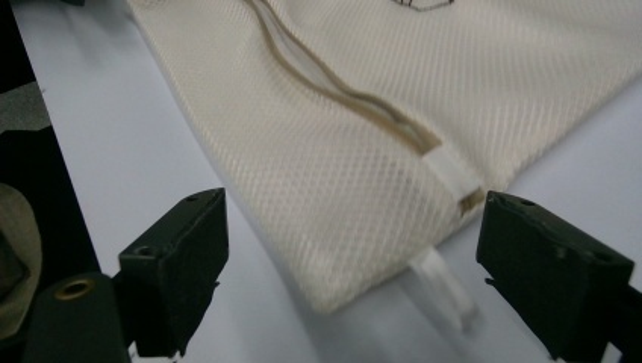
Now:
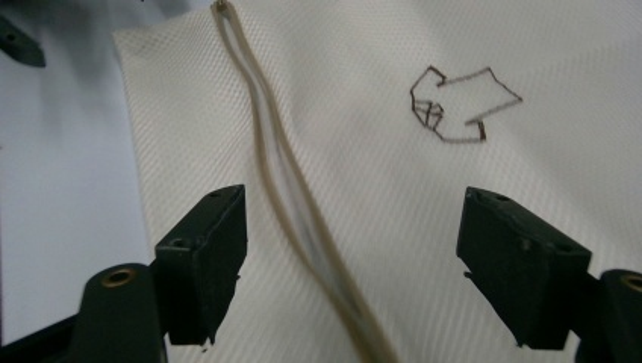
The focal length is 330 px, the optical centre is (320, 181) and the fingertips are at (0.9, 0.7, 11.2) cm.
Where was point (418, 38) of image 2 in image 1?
out of view
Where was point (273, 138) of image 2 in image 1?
[277, 31]
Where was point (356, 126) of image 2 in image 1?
[344, 14]
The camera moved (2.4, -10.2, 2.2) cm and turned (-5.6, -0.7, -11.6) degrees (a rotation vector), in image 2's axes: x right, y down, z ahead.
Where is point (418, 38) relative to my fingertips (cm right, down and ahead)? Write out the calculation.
In image 1: out of view, so can't triangulate
Estimated depth ≈ 23.0 cm
Right of the camera = (x - centre x) × depth / focal length = (418 - 320) × 23.0 / 330 = 6.8 cm
Down from the camera = (y - centre y) × depth / focal length = (38 - 181) × 23.0 / 330 = -10.0 cm
From the fingertips = (right, down, depth) - fingertips = (6.8, -10.0, 23.0) - (0.9, 0.7, 11.2) = (5.9, -10.7, 11.8) cm
Between the fingers? no
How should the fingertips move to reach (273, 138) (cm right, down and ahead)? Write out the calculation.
In image 1: (277, 31)
Lens distortion: small
Corrected for the turn = (277, 31) rotated by (5.6, 0.7, 11.6) degrees = (315, -15)
Shift in y = -15 - 138 = -153 px
Pixels from centre = -15 - 181 = -196 px
Depth = (focal length × move down - pixels from centre × move ahead) / shift = (330 × (-10.2) - (-196) × 2.2) / (-153) = (-3366 - (-431.2)) / (-153) = -2934.8 / (-153) = 19.2 cm
Right of the camera = (x - centre x) × depth / focal length = (273 - 320) × 19.2 / 330 = -2.7 cm
Down from the camera = (y - centre y) × depth / focal length = (138 - 181) × 19.2 / 330 = -2.5 cm
From the fingertips = (right, down, depth) - fingertips = (-2.7, -2.5, 19.2) - (0.9, 0.7, 11.2) = (-3.6, -3.2, 8.0) cm
Between the fingers? no
